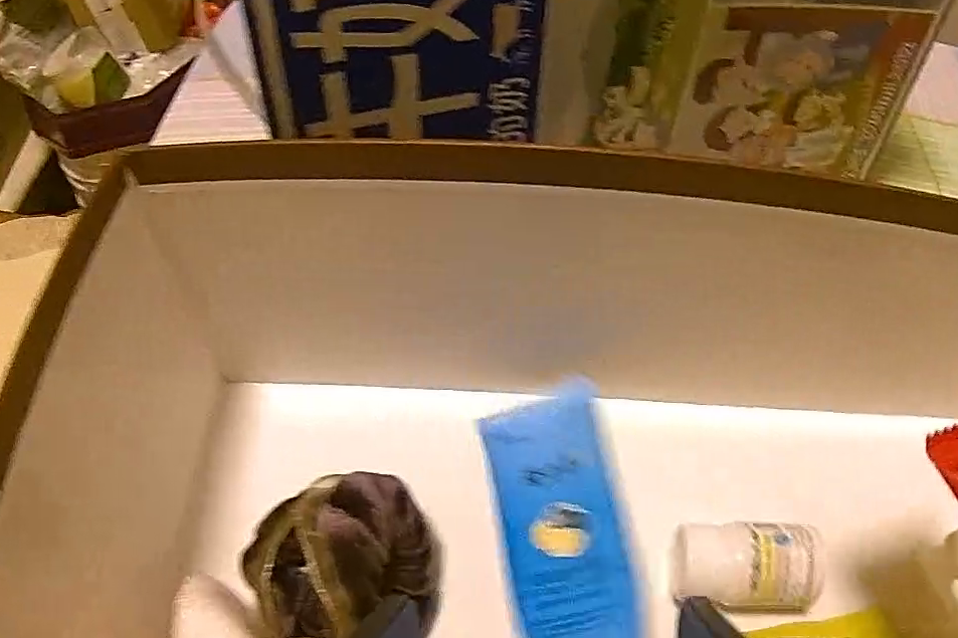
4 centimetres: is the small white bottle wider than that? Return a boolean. False
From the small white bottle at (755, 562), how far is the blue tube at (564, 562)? ~6.1 centimetres.
